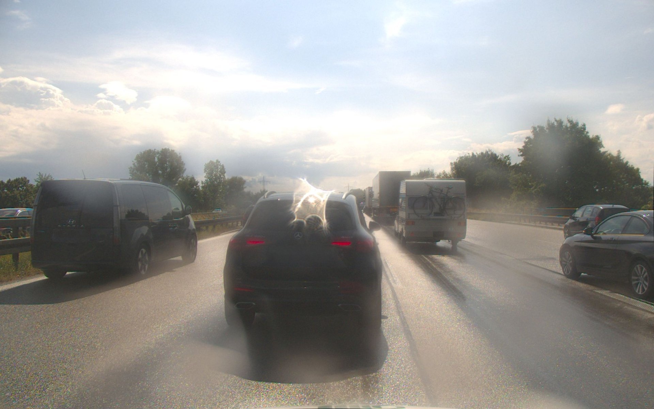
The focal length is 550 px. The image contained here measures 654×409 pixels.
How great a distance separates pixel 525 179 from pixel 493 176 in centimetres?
1318

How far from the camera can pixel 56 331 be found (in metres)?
6.42

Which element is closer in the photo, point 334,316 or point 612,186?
point 334,316

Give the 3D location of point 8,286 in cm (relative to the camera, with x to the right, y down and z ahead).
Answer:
(-601, 152, 1022)

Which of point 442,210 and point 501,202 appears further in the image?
point 501,202

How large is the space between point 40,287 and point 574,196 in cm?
4916

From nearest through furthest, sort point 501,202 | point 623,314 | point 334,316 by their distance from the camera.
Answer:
point 334,316, point 623,314, point 501,202

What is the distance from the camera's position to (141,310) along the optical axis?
784cm

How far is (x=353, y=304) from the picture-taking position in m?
5.81

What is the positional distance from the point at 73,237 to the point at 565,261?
403 inches

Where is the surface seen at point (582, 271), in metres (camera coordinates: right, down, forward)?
(5.18, 1.40, 11.39)

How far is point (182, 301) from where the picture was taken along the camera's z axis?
28.5 feet

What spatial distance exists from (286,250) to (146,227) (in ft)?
21.1

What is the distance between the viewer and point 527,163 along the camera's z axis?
49.9 meters

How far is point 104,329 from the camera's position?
6.71 metres

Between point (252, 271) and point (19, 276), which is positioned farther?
point (19, 276)

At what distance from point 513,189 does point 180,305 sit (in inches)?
2303

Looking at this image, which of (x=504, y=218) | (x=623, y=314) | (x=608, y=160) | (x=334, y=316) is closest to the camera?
(x=334, y=316)

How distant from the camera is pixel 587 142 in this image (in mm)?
48201

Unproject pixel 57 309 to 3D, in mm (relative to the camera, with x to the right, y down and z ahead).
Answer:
(-3945, 1487, 7893)

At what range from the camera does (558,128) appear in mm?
51454

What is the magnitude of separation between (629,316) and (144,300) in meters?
7.18

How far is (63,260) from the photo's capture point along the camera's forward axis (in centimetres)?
988
